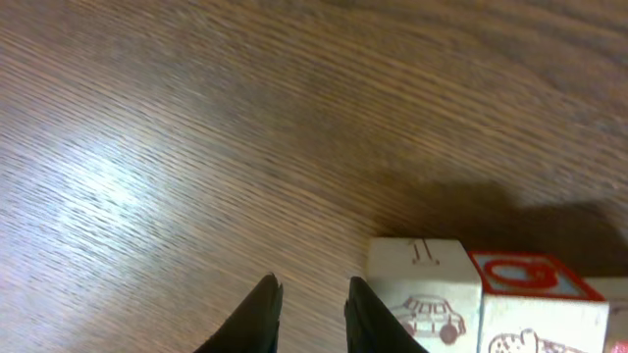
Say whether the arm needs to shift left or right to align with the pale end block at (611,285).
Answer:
For the pale end block at (611,285), it's right.
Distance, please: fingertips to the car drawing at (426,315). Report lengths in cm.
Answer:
3.3 cm in a straight line.
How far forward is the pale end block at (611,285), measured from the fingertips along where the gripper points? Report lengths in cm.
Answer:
0.6 cm.
